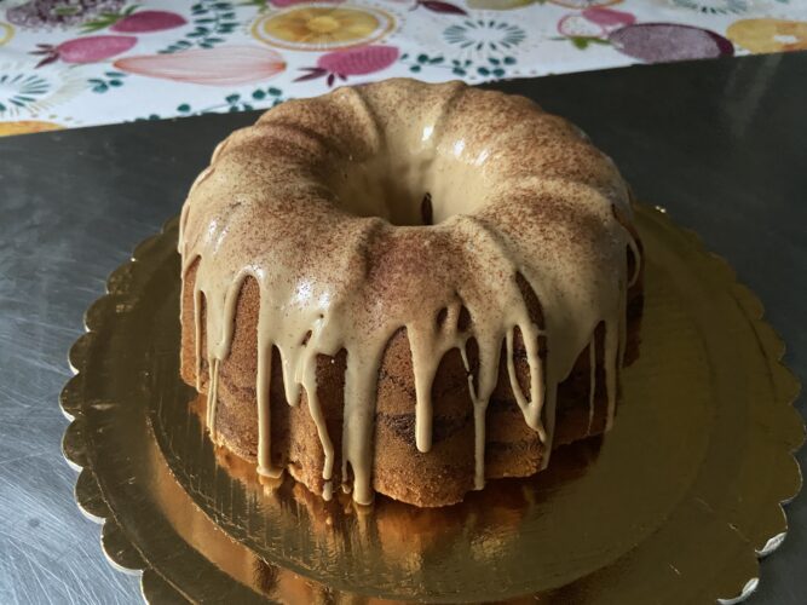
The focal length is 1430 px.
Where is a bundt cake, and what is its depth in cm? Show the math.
Location: (408, 289)
Endpoints: (183, 311), (640, 268)
Apparent size = √((640 − 183)² + (311 − 268)²) = 459 px
Real size ≈ 23.5 cm
Depth = focal length × real size / apparent size = 1430 × 23.5 / 459 = 73.2 cm
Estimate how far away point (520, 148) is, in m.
0.790
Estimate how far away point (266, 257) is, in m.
0.718
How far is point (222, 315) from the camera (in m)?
0.730
